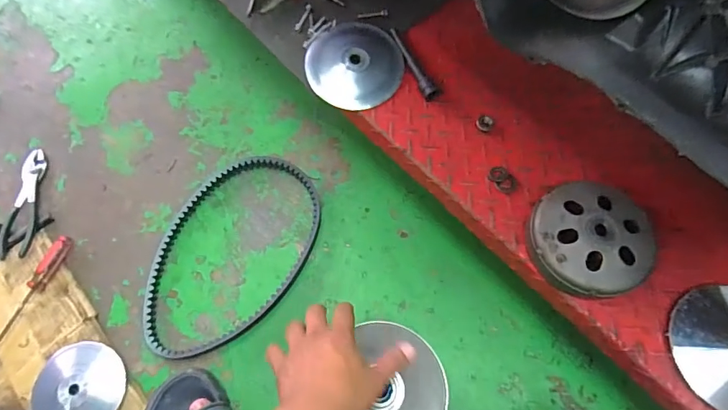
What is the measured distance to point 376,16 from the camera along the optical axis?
64.1 centimetres

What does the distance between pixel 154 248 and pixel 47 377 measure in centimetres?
21.8

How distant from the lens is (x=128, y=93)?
0.763 meters

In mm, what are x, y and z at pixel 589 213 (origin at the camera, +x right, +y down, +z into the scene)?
(246, 10, 492)

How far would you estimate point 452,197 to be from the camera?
0.552 metres

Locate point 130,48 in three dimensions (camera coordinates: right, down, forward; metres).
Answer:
(-0.435, -0.291, 0.800)

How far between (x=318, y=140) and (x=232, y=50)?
0.248 meters

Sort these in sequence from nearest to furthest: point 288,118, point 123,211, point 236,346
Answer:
1. point 236,346
2. point 123,211
3. point 288,118

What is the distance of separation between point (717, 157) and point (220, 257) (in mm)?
608

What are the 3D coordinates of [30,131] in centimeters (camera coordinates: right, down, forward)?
(-57.0, -12.6, 72.5)

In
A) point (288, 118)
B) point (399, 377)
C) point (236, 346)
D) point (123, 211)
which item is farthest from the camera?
point (288, 118)

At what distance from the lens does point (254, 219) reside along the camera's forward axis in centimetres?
68.9

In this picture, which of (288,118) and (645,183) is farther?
(288,118)

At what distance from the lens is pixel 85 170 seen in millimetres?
710

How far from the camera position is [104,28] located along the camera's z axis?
2.677ft

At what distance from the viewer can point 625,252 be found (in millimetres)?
476

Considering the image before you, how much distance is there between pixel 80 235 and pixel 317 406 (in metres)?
0.517

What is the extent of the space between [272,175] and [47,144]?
1.277 feet

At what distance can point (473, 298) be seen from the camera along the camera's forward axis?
63.7cm

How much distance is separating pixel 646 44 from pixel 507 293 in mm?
358

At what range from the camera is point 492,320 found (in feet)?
2.059

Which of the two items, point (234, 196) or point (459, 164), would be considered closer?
point (459, 164)
